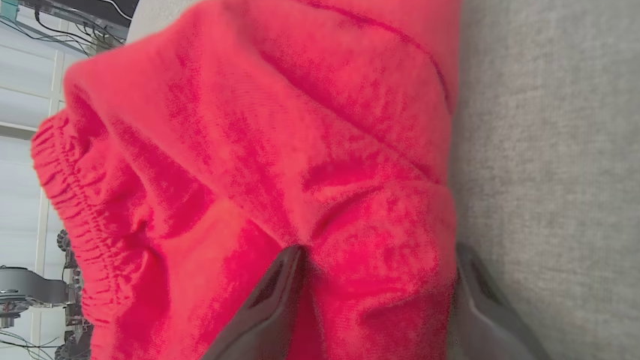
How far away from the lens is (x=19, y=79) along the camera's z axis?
2051 mm

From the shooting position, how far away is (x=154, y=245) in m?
0.152

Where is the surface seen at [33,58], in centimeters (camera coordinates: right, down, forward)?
(-142.3, -59.7, 208.5)

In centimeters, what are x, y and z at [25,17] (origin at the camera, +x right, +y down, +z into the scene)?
(-98.2, -53.9, 140.7)

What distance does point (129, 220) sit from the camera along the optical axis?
6.09 inches

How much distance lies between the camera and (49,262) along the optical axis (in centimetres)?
208.4

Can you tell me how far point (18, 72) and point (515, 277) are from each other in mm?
2547

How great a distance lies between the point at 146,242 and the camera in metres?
0.153

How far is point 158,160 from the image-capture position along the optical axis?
14.4cm

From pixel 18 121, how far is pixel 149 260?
7.836 ft

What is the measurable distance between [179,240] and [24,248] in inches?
94.89

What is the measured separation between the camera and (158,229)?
149mm

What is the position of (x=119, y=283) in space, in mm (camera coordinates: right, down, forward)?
(-75, 40, 146)

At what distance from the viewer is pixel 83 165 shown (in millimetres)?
159

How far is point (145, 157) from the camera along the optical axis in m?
0.144
